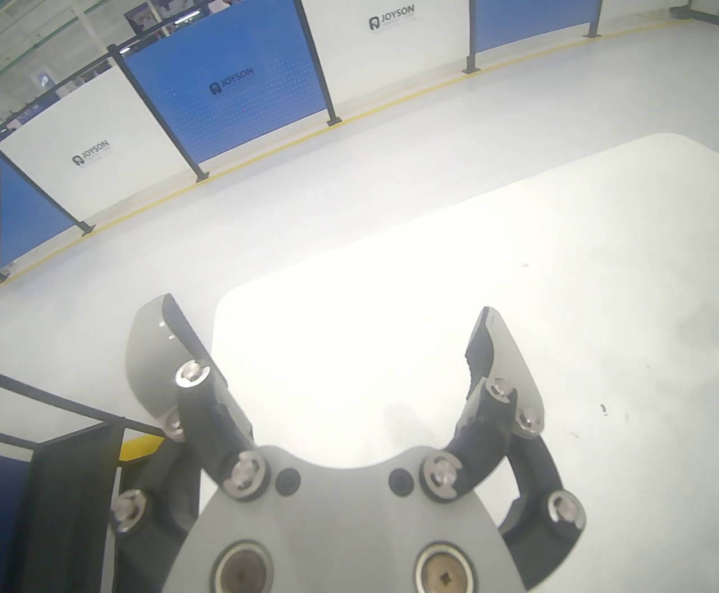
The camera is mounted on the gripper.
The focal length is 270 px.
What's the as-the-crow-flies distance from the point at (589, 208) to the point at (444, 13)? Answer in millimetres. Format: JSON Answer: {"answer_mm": 2972}
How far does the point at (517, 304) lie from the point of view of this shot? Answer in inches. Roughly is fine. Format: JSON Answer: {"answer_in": 14}
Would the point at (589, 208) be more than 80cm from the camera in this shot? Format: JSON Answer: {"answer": false}
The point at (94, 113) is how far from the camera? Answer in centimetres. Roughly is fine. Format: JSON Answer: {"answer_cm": 207}
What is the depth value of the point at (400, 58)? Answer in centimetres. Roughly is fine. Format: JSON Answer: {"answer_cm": 241}
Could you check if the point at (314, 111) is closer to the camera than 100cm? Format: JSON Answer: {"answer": false}
